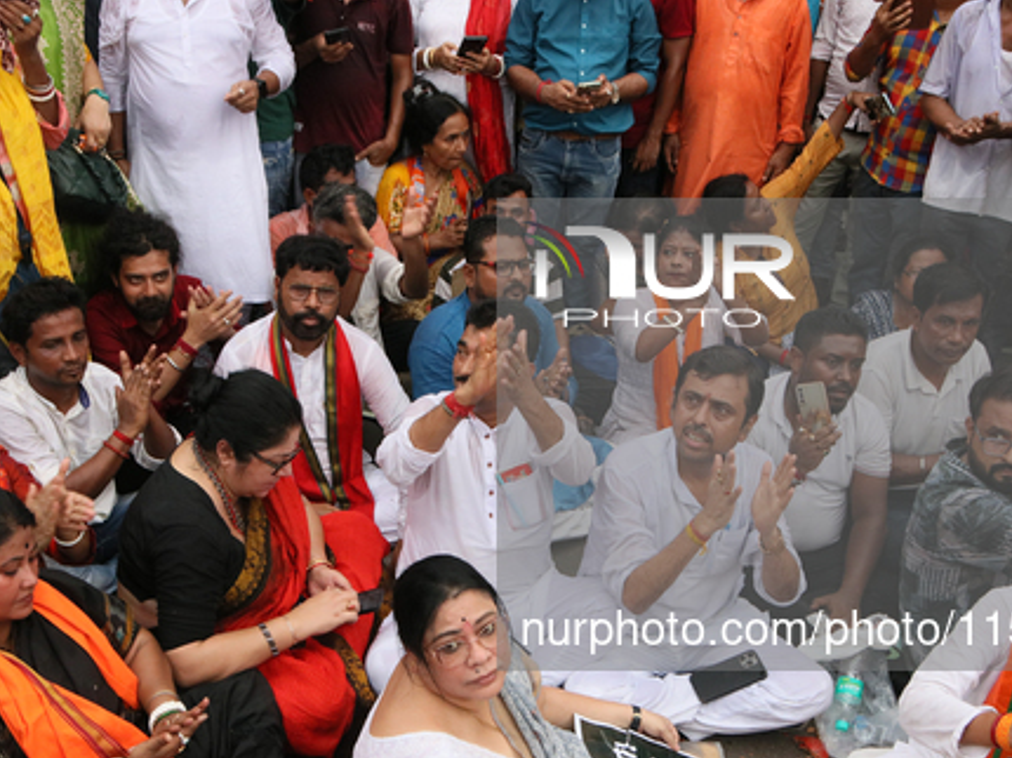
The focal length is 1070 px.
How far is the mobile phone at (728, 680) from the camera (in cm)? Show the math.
Opposite edges: (693, 689), (762, 662)
True span parallel to the image plane ≈ 20.6 cm
Span in the image = √((762 − 693)² + (689 − 662)²) = 74 px
Distance from the camera = focal length × true span ÷ span in the image = 1070 × 20.6 ÷ 74 = 297.9 cm
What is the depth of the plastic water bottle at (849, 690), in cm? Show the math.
Opposite edges: (852, 658), (841, 732)
True span parallel to the image plane ≈ 21.2 cm
Span in the image = √((852 − 841)² + (732 − 658)²) = 75 px
Distance from the camera = focal length × true span ÷ span in the image = 1070 × 21.2 ÷ 75 = 302.5 cm
